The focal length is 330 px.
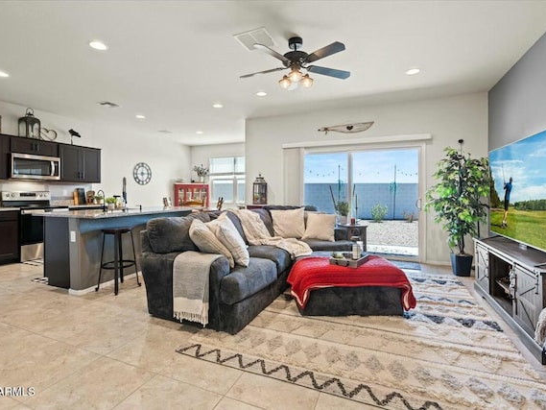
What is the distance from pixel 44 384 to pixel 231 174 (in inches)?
303

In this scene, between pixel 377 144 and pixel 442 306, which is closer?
pixel 442 306

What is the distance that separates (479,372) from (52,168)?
674 cm

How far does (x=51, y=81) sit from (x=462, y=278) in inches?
242

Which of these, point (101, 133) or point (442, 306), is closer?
point (442, 306)

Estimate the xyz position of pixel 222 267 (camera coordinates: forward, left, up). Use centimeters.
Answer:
(291, 44, -54)

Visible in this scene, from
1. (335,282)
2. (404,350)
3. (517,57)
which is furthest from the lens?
(517,57)

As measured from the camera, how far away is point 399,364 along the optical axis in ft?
7.89

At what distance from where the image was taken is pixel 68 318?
3.22 metres

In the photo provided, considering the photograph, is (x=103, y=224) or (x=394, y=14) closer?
(x=394, y=14)

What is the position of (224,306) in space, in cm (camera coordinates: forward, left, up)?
(289, 42, -88)

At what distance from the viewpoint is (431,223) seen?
17.6 feet

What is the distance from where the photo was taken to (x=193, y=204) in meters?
7.10

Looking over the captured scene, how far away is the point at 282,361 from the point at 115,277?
242 centimetres

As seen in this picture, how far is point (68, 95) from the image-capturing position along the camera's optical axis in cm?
512

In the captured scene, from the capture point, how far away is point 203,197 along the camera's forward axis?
9653mm

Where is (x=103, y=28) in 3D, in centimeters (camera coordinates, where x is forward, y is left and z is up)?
(319, 163, 169)

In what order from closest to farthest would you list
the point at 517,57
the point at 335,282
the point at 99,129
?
the point at 335,282, the point at 517,57, the point at 99,129

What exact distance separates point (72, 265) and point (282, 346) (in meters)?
2.80

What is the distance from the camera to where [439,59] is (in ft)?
12.6

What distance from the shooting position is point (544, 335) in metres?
2.24

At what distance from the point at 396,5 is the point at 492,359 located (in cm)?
293

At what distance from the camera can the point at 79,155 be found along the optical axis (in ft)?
21.2
